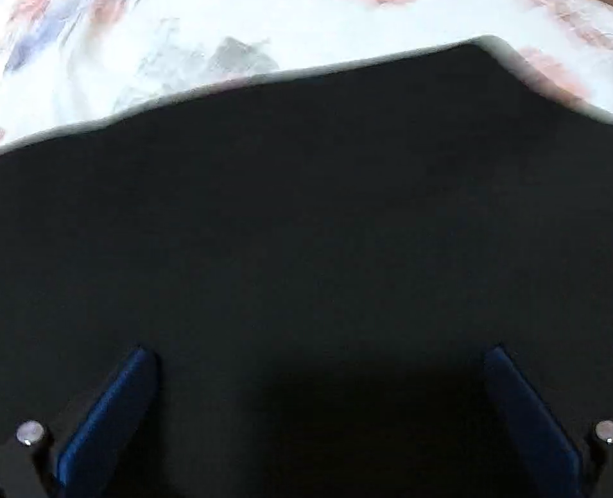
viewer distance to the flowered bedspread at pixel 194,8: 22.8 cm.
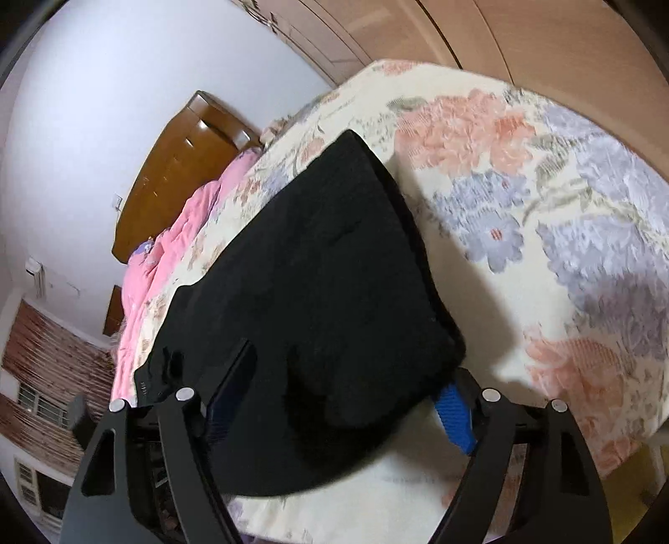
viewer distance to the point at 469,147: 15.1 cm.
